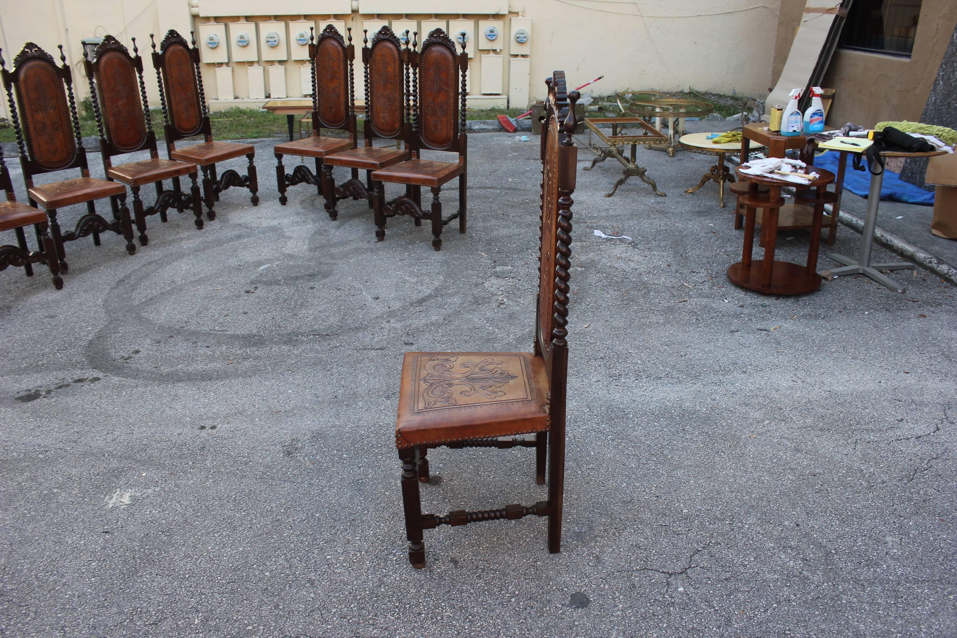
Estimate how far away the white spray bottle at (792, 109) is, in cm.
500.4
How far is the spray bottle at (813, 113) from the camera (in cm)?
508.2
